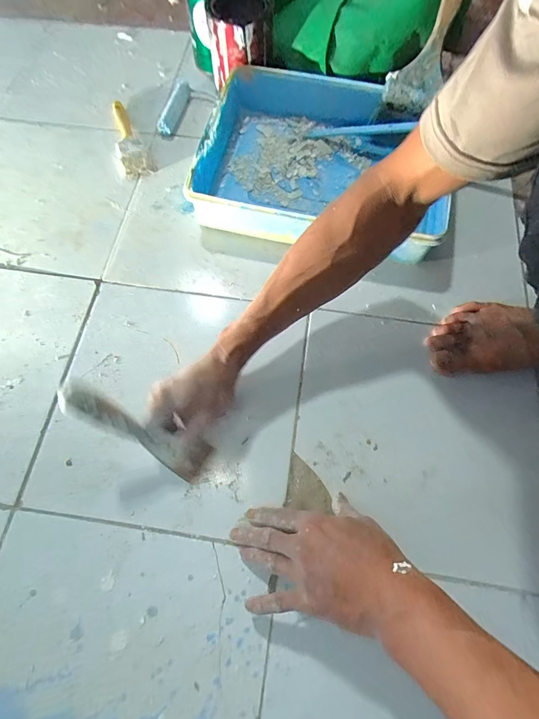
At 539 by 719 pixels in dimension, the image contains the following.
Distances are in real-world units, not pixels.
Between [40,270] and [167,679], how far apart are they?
20.54 inches

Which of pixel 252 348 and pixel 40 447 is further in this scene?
pixel 40 447

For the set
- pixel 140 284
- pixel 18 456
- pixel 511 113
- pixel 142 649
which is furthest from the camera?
pixel 140 284

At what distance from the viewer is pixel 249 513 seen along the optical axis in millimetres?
370

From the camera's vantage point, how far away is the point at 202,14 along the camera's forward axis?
1.891 ft

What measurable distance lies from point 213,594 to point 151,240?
18.53 inches

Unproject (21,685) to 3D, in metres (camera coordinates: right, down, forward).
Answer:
(-0.239, 0.314, 0.323)

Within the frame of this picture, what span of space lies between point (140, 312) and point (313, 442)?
0.292 meters

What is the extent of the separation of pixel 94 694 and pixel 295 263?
0.462m

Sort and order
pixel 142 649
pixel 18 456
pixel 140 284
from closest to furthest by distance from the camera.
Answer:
1. pixel 142 649
2. pixel 18 456
3. pixel 140 284

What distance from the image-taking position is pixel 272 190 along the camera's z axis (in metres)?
0.535

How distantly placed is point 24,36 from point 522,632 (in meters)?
1.262

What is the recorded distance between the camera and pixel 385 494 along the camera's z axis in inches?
14.98

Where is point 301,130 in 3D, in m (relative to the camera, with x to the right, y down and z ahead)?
(0.055, -0.393, 0.575)

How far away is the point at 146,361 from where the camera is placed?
44.3 cm

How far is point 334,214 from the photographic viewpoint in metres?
0.331

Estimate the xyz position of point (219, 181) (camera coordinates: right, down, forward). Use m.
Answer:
(-0.080, -0.281, 0.528)

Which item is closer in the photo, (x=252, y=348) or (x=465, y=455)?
(x=252, y=348)

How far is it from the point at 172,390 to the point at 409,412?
0.927 ft

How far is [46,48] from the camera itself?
0.674m

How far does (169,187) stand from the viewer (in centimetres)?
53.6

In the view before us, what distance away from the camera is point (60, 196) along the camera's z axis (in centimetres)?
54.1

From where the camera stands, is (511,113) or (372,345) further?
(372,345)
